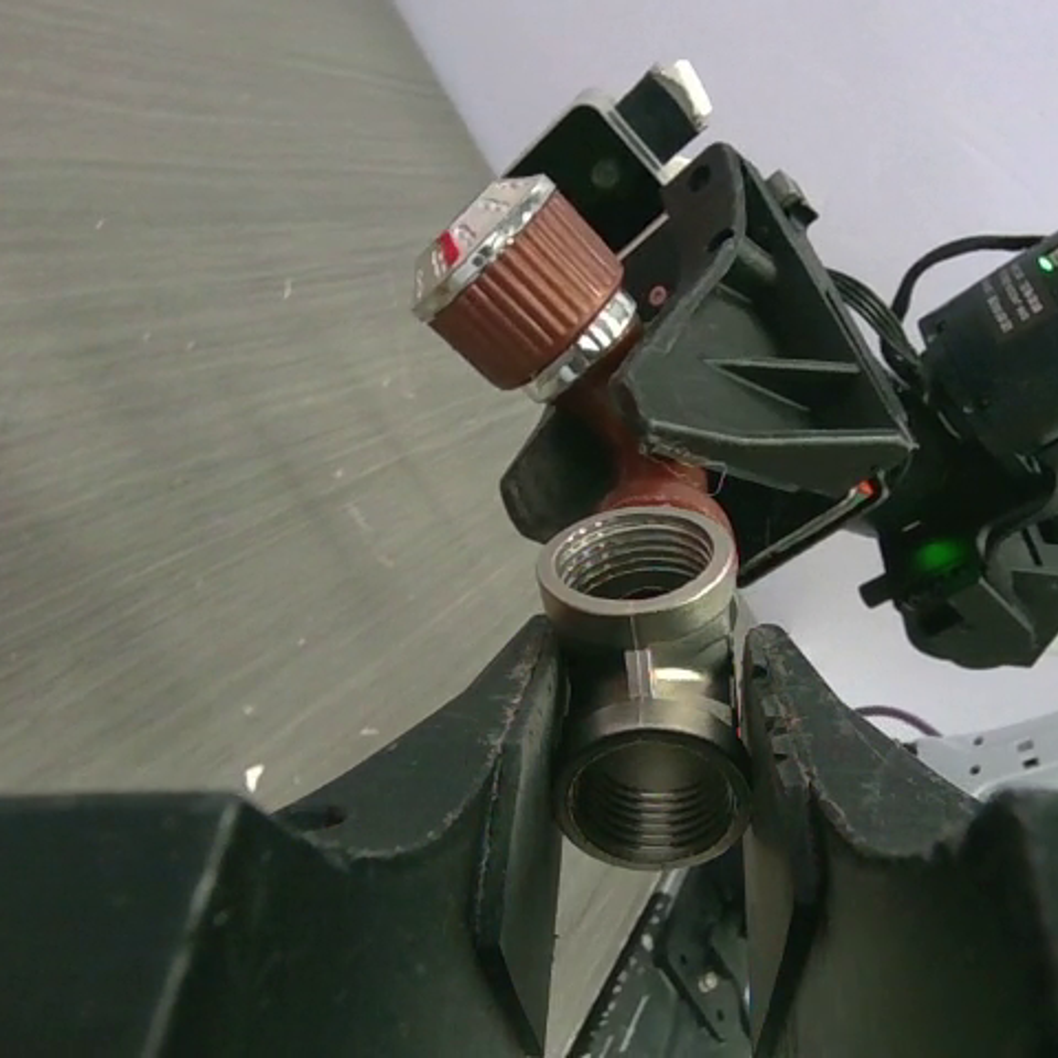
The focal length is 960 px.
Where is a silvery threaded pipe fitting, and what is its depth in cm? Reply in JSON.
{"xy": [638, 571], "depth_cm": 14.1}
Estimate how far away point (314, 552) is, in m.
0.45
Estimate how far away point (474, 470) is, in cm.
58.9
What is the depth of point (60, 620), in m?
0.33
